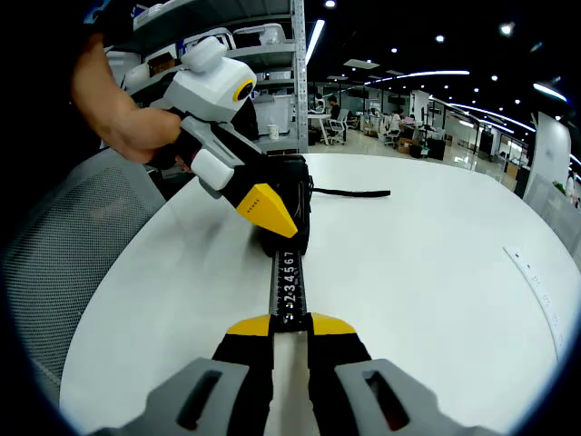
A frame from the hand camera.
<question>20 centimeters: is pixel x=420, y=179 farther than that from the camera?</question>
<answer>yes</answer>
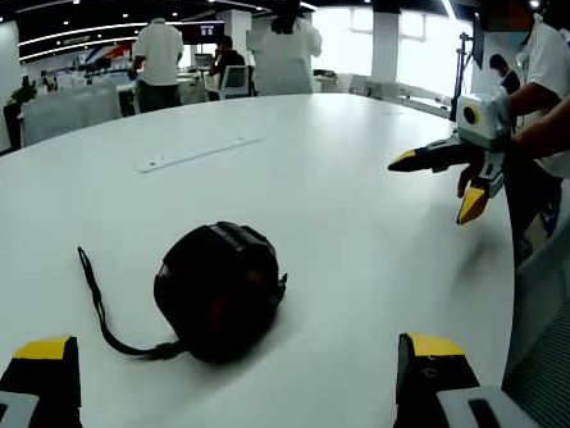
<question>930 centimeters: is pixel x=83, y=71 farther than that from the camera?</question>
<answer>no</answer>
